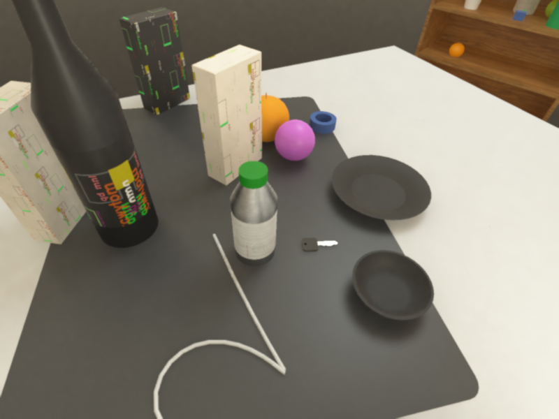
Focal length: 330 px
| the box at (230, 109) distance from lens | 44.9 cm |
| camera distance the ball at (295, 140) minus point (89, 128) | 21.2 cm |
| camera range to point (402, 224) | 48.0 cm |
